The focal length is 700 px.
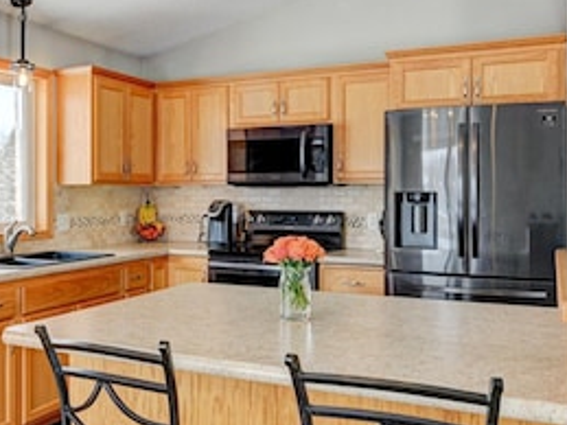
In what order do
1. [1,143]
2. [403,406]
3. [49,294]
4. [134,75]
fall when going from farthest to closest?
[134,75] → [1,143] → [49,294] → [403,406]

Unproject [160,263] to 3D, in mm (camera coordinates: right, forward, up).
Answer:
(-842, 4658, -343)

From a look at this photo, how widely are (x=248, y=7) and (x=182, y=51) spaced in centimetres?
67

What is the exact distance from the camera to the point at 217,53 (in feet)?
16.9

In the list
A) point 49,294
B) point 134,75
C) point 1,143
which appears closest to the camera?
point 49,294

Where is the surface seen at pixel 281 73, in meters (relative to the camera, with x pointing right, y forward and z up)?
(-0.03, 4.70, 0.94)

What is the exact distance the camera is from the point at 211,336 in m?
1.90

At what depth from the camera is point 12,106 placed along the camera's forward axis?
429cm

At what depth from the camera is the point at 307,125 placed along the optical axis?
4587 millimetres

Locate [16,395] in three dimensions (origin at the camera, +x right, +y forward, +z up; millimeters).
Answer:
(-1342, 3389, -912)

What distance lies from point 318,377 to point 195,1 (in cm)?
364

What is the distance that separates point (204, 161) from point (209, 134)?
0.19 metres

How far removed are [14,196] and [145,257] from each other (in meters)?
0.93

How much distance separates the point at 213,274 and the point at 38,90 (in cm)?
166

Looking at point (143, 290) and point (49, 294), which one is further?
point (143, 290)

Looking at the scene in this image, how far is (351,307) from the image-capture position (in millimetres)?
2347

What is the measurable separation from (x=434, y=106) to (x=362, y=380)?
9.99 ft

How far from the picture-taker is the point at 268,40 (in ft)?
16.5

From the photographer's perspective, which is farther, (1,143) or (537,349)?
(1,143)

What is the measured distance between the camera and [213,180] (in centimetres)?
494

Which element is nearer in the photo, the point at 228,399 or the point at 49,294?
the point at 228,399

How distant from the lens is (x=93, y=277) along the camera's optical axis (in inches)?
156

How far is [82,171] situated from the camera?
4439 millimetres
